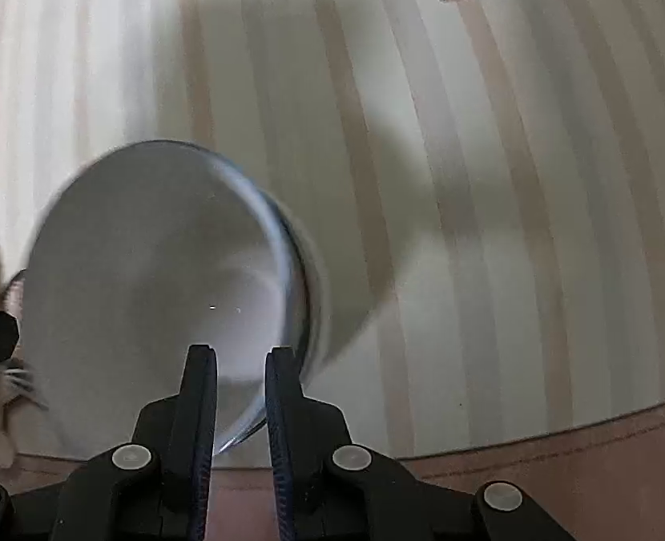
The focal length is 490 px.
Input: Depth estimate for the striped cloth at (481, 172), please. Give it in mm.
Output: 234 millimeters.
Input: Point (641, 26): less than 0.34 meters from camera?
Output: Yes.
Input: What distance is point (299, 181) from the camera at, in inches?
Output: 9.8 inches.
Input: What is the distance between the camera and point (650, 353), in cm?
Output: 21.3 centimeters.
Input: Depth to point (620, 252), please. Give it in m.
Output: 0.219 meters.
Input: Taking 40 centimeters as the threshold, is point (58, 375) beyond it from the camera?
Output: No.
